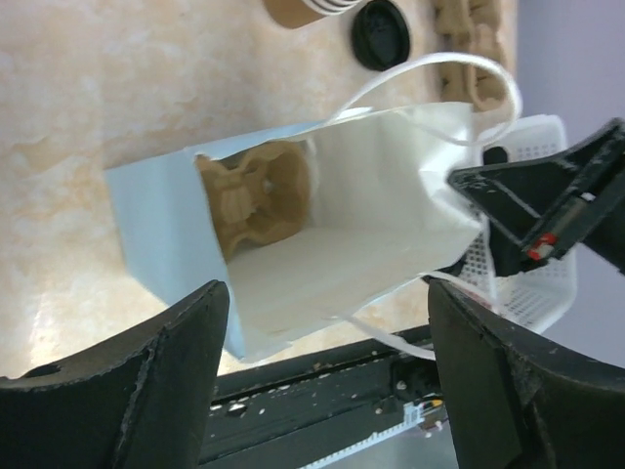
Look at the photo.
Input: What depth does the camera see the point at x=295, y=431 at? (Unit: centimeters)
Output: 55.0 centimeters
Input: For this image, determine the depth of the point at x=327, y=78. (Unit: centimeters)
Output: 55.6 centimeters
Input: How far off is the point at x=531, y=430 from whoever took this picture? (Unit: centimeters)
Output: 7.2 centimeters
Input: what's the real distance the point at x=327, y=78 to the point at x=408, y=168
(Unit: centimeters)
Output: 27.7 centimeters
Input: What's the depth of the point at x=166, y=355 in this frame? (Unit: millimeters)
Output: 92 millimeters
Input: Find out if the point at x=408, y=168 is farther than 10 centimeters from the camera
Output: Yes
